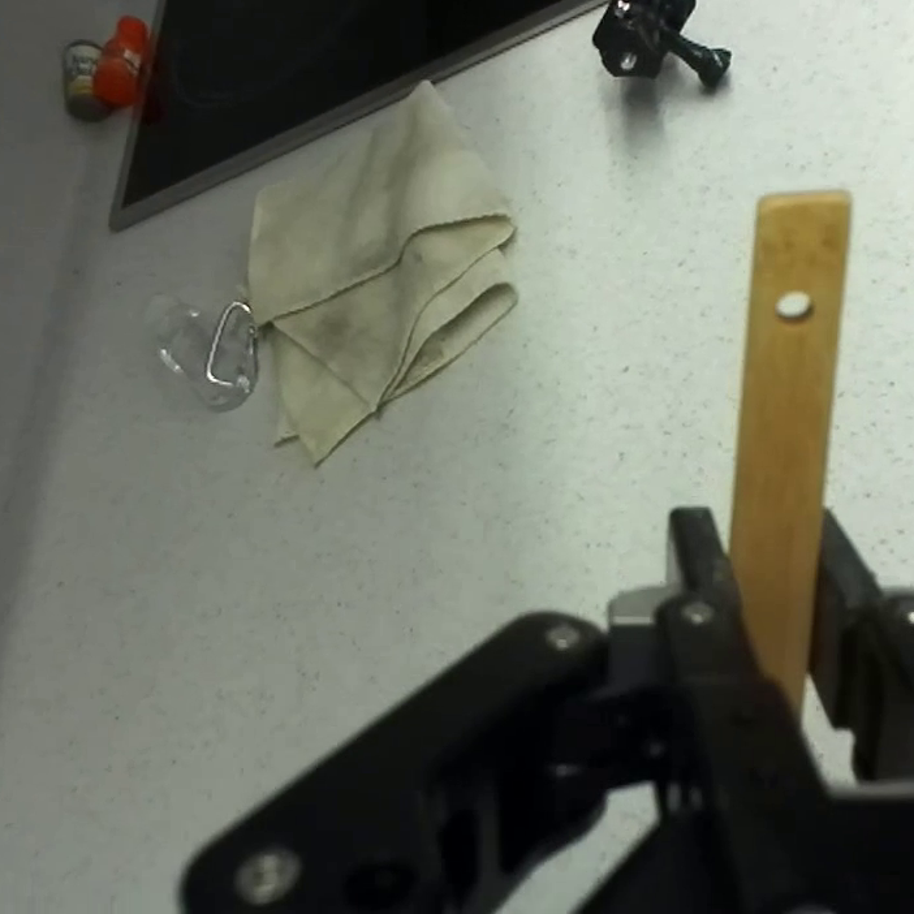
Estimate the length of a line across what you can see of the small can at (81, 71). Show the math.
Physical size ≈ 6.4 cm
Edge pixels: (77, 40), (90, 121)
Size in pixels = √((90 - 77)² + (121 - 40)²) = 82 px
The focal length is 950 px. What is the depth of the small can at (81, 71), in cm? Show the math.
Distance = focal length · physical size / size in pixels = 950 · 6.4 / 82 = 74.1 cm
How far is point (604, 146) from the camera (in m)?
0.463
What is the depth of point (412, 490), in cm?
42.3
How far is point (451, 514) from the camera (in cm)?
40.7
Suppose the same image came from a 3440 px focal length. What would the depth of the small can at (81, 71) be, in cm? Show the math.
Distance = focal length · physical size / size in pixels = 3440 · 6.4 / 82 = 268.5 cm
